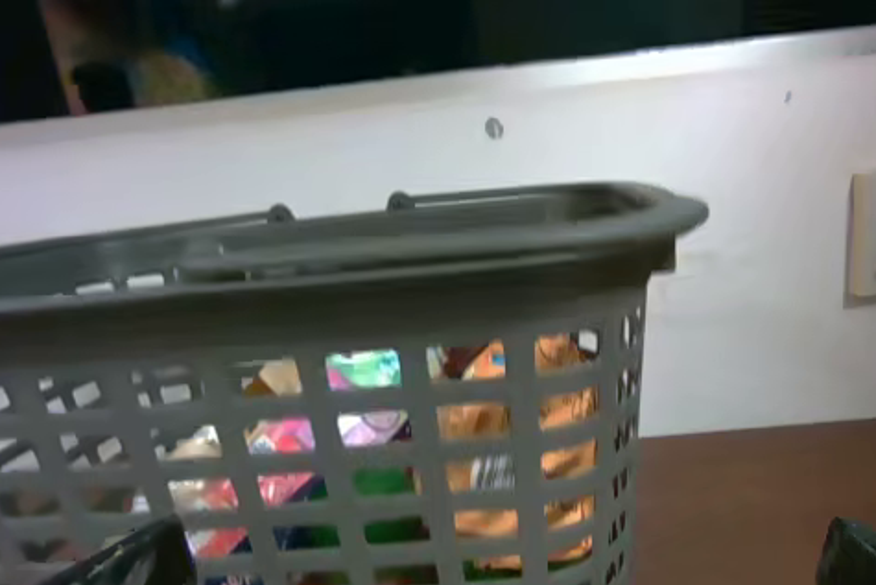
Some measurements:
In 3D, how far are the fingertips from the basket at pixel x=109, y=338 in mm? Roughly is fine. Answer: approximately 171 mm
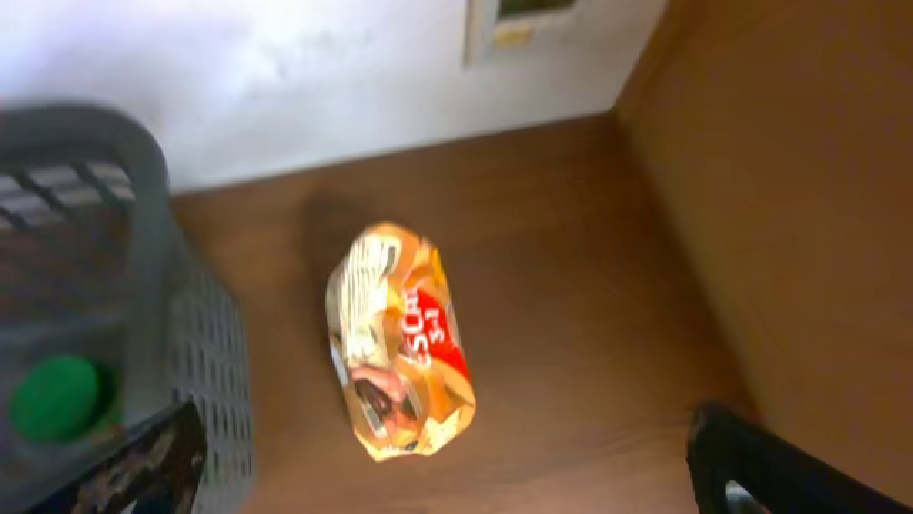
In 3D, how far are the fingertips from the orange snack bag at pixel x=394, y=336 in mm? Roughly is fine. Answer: approximately 295 mm
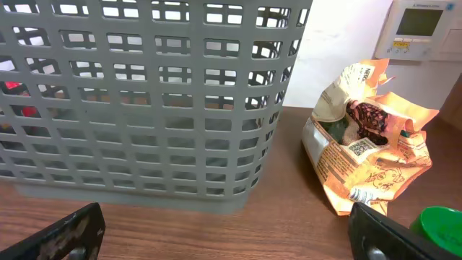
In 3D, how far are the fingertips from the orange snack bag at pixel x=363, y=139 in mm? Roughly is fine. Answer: approximately 262 mm
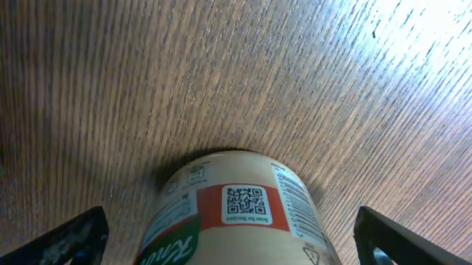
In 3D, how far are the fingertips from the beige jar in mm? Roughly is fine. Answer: approximately 37 mm
